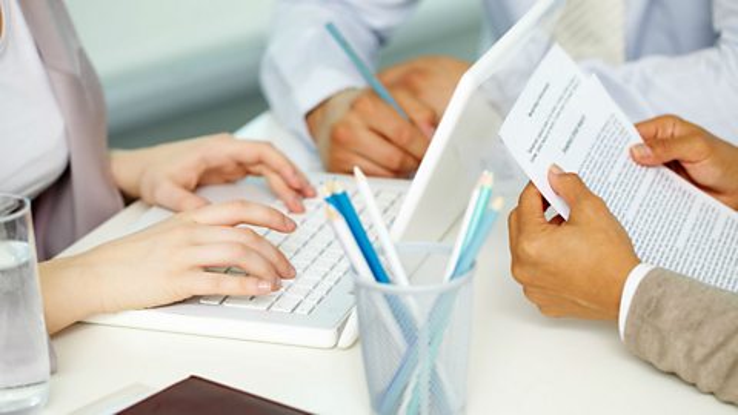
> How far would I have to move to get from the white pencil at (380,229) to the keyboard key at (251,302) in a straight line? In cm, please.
20.0
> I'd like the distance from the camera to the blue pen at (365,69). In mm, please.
1666
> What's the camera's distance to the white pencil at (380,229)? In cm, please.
114.0
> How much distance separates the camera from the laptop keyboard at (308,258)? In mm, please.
1377
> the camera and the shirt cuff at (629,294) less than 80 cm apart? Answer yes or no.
no
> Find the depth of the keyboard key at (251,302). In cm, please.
130.1
